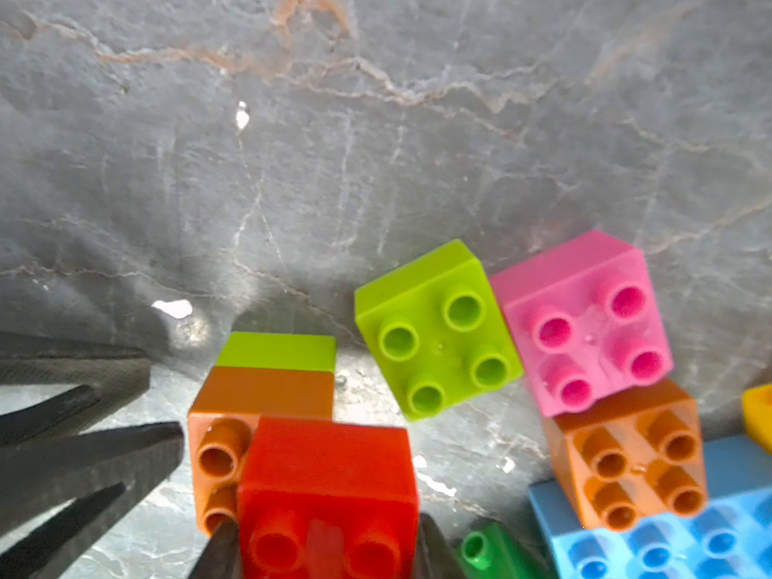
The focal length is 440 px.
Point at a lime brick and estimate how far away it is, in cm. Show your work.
Pixel: (252, 350)
Edges: (223, 348), (335, 354)
Span in pixels = sqrt((335 - 223)**2 + (354 - 348)**2) = 112 px
True span ~ 3.0 cm
Depth = focal length * true span / span in pixels = 440 * 3.0 / 112 = 11.8 cm
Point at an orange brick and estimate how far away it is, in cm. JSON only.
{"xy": [627, 449], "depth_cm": 11.4}
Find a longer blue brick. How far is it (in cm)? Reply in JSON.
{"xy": [675, 559], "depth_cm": 12.3}
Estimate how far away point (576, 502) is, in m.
0.12
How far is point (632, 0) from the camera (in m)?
0.10
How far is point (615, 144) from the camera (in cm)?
10.9
